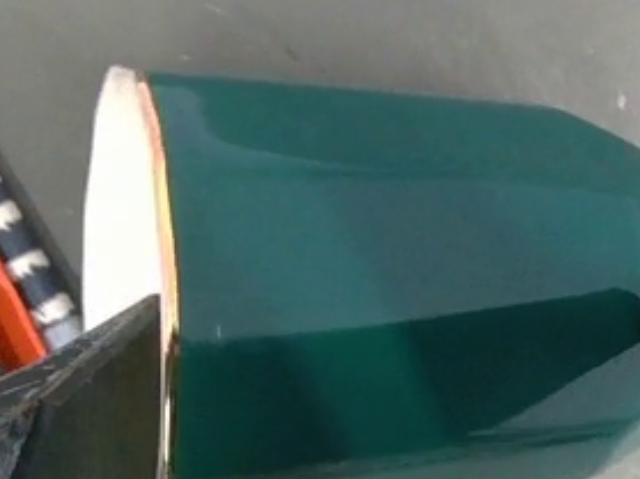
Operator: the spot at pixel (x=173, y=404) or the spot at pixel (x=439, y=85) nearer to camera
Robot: the spot at pixel (x=173, y=404)
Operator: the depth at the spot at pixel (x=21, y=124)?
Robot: 213mm
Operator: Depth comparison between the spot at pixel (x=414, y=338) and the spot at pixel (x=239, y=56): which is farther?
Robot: the spot at pixel (x=239, y=56)
